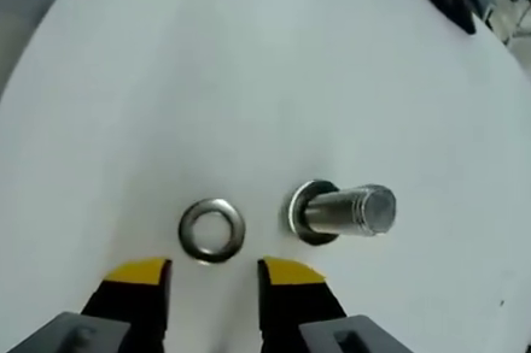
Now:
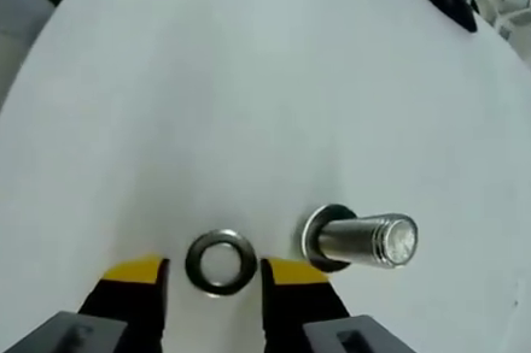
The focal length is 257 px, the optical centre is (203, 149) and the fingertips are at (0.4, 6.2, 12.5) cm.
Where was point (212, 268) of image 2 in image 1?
[203, 236]
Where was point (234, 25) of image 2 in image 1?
[236, 14]
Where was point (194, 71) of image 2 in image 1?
[195, 55]
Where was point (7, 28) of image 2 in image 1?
[14, 7]
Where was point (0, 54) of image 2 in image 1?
[6, 33]
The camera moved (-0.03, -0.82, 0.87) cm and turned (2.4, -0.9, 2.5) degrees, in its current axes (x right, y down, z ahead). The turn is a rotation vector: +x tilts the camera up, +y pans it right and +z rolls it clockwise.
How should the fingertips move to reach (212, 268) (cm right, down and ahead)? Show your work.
Same point in image 1: (203, 236)
Lens distortion: too large to triangulate
Estimated depth ≈ 12.0 cm
Right of the camera ≈ 0.4 cm
Down from the camera ≈ 6.1 cm
Offset = (right, down, depth) - fingertips = (0.4, 6.1, 12.0) - (0.4, 6.2, 12.5) = (0.0, -0.1, -0.5) cm
Between the fingers? yes
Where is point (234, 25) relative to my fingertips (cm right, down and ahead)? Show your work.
Same point in image 1: (236, 14)
Lens distortion: too large to triangulate
Estimated depth ≈ 16.6 cm
Right of the camera ≈ 2.2 cm
Down from the camera ≈ -8.7 cm
Offset = (right, down, depth) - fingertips = (2.2, -8.7, 16.6) - (0.4, 6.2, 12.5) = (1.8, -14.9, 4.1) cm
Between the fingers? no
